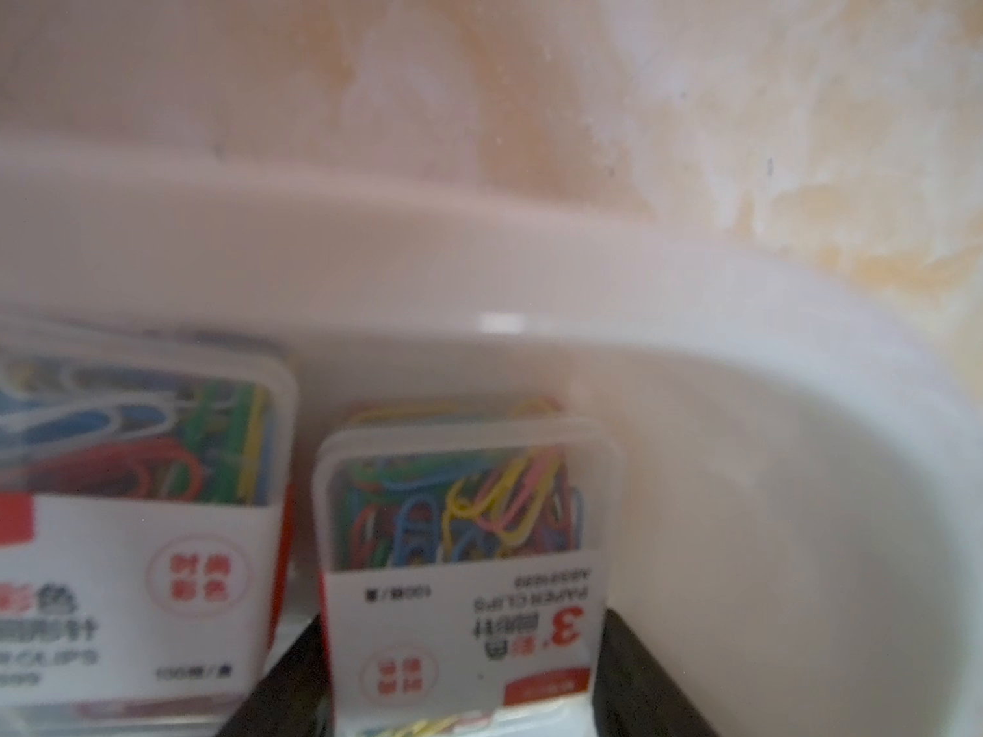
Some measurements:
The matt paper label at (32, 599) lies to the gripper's left.
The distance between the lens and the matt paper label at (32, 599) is 6 centimetres.
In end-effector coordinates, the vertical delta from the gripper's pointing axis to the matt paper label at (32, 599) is 3 centimetres up.
